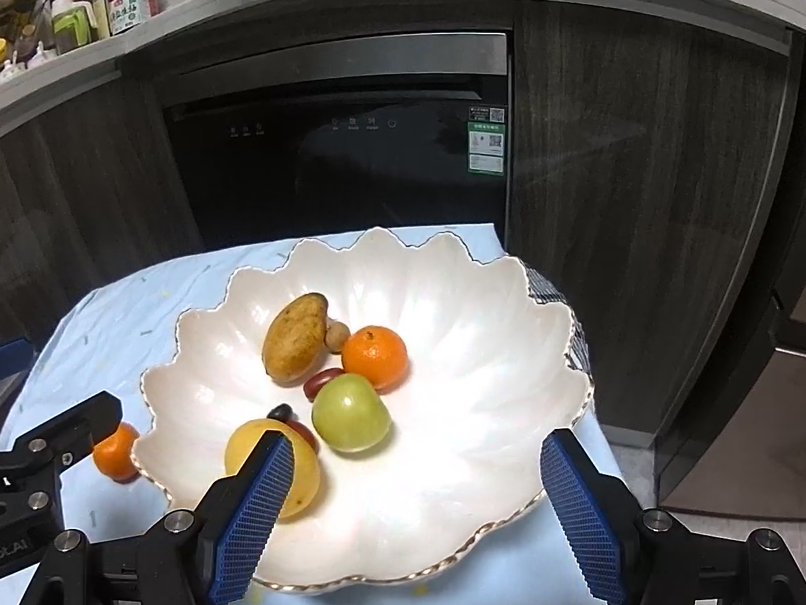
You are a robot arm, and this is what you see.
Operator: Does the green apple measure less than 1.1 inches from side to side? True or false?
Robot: False
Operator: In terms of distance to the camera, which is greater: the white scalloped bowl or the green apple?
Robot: The white scalloped bowl
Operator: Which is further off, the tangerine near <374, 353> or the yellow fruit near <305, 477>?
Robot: The tangerine
